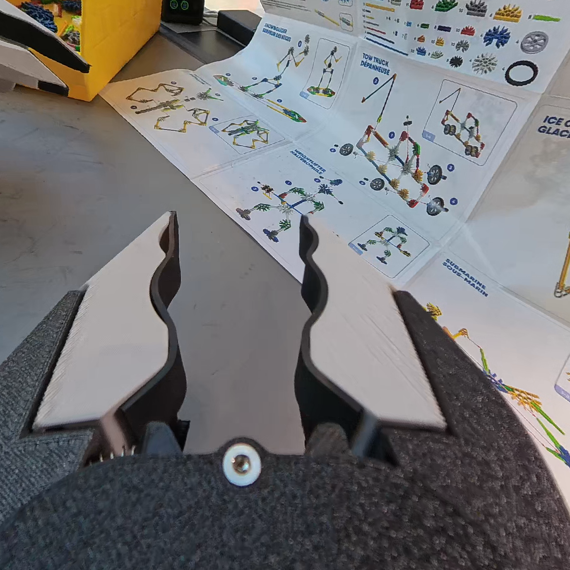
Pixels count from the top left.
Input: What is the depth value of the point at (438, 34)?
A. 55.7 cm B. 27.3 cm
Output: B. 27.3 cm
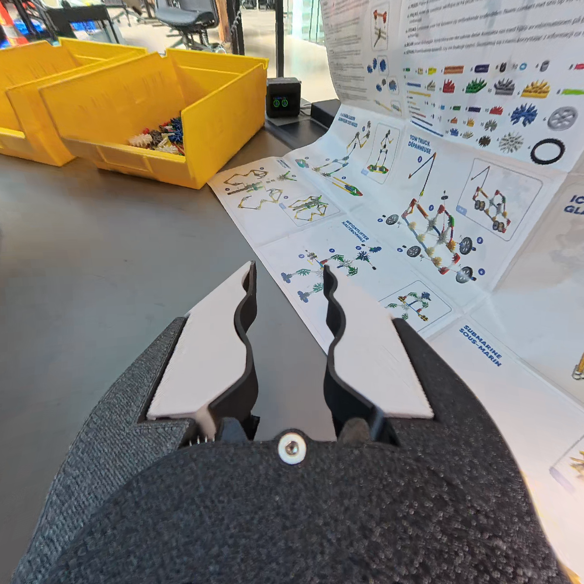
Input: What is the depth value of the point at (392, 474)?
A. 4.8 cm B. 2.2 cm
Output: A. 4.8 cm
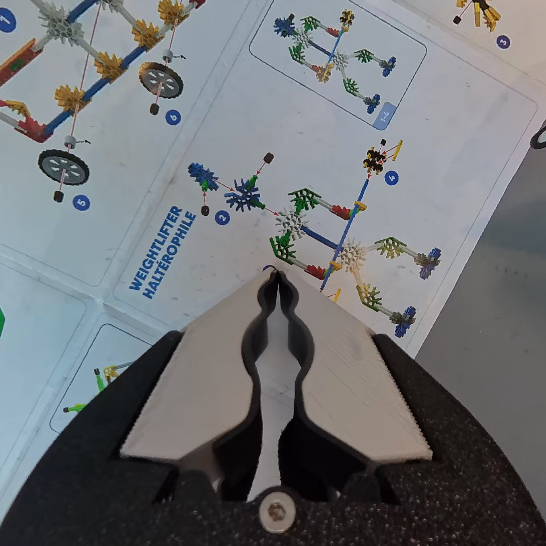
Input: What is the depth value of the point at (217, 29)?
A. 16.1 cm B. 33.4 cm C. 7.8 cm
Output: A. 16.1 cm
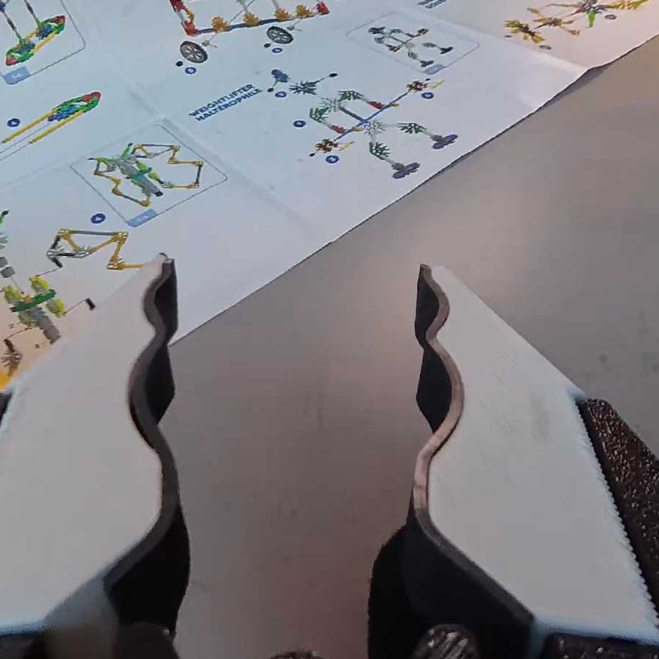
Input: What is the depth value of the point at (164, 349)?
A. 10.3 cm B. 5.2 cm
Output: A. 10.3 cm
